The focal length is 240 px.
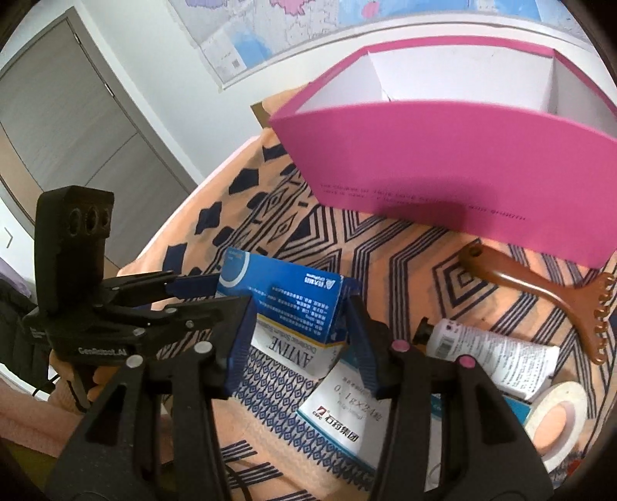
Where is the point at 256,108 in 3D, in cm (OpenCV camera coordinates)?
(-10.8, -34.1, 52.9)

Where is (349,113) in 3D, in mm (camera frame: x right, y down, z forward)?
(30, -78, 127)

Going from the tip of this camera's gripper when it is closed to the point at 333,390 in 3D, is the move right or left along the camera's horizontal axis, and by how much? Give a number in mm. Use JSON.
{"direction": "right", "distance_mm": 18}

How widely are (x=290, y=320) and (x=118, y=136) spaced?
4.543ft

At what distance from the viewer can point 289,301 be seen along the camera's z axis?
132 millimetres

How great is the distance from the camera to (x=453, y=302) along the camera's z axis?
125 millimetres

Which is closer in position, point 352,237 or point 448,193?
point 448,193

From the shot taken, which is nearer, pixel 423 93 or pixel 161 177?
pixel 423 93

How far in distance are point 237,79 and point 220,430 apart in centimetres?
71.3

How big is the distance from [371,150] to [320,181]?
72 millimetres

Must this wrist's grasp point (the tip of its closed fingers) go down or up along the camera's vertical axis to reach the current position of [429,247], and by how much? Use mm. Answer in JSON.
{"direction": "up", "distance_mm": 32}

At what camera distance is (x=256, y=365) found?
0.160 m

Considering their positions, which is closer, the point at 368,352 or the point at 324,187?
the point at 368,352

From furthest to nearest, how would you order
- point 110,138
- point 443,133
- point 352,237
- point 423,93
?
point 110,138 → point 423,93 → point 352,237 → point 443,133

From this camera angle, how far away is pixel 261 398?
0.140 metres

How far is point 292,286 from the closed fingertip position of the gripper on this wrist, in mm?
13

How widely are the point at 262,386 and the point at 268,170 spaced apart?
296mm

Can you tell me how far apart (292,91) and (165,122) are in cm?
97.7

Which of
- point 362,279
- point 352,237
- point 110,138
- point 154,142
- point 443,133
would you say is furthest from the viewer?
point 154,142

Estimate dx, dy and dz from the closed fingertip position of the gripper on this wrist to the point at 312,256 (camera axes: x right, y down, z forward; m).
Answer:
(0.010, -0.024, 0.076)

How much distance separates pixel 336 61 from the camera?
1.128 ft

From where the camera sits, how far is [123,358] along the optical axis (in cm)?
8.4

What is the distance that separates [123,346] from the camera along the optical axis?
83 millimetres

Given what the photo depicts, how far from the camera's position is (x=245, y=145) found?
493mm

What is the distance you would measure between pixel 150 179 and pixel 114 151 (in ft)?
0.925

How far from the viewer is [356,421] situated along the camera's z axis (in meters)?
0.093

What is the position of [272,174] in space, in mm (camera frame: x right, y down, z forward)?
(-38, -98, 333)
